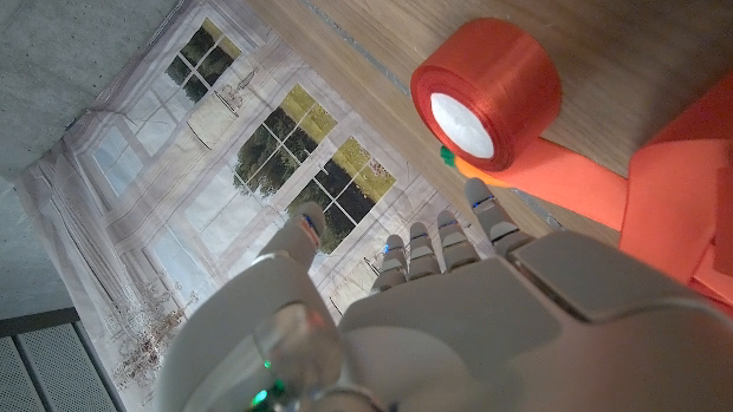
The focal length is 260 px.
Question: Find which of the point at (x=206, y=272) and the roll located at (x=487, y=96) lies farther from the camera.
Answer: point at (x=206, y=272)

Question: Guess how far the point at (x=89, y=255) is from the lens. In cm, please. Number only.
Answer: 68.2

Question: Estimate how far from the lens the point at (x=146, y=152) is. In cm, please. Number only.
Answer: 71.3

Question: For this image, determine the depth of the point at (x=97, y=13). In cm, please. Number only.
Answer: 71.4

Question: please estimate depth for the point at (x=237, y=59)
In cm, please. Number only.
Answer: 70.7

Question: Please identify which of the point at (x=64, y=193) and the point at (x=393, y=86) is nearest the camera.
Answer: point at (x=393, y=86)

